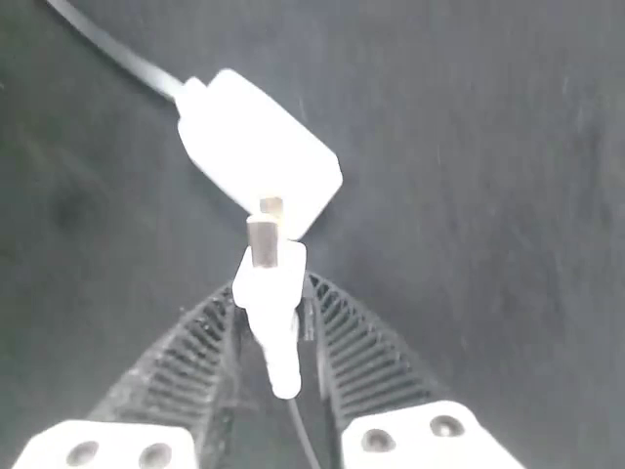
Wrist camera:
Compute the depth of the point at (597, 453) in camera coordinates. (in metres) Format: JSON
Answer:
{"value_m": 0.190}
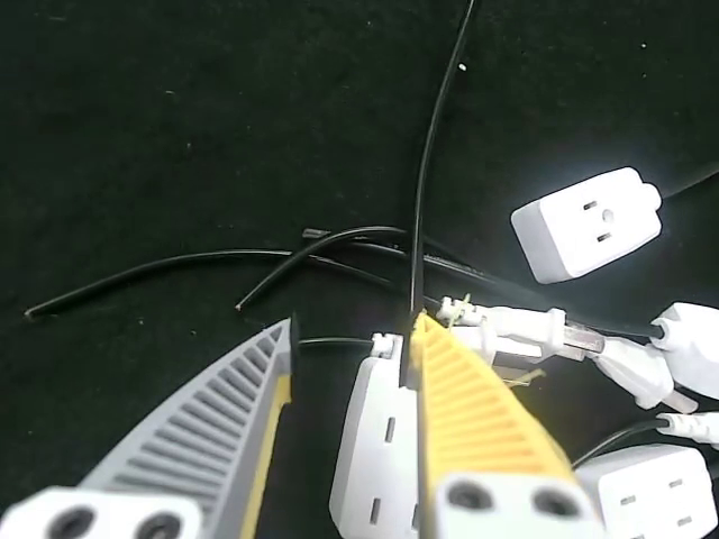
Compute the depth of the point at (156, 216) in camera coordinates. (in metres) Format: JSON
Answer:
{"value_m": 0.158}
